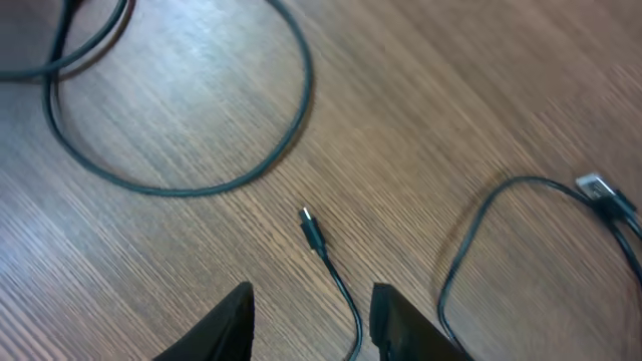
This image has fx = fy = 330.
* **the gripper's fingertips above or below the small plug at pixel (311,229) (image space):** below
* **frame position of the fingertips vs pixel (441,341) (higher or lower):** higher
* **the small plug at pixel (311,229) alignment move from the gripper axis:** left 0.2 inches / down 1.2 inches
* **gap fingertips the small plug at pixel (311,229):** 3.6 inches
